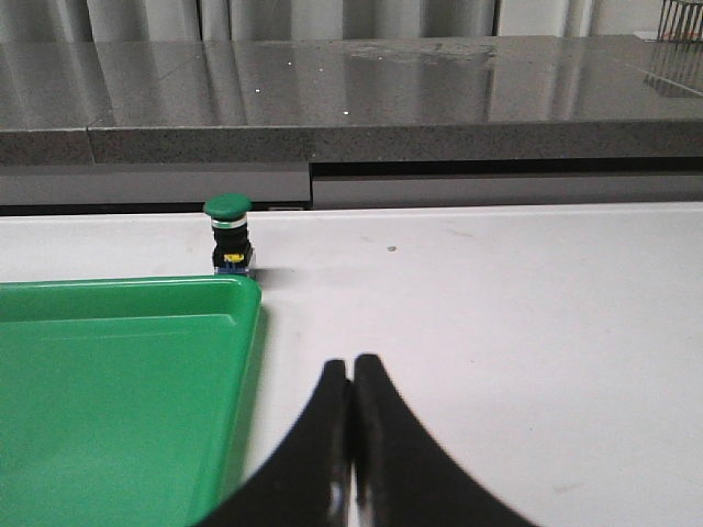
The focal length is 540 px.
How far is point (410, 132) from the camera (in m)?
0.554
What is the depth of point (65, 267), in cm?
49.9
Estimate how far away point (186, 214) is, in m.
0.594
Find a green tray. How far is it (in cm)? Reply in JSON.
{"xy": [123, 372], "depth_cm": 37.1}
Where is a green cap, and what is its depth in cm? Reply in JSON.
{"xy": [225, 208], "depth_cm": 42.9}
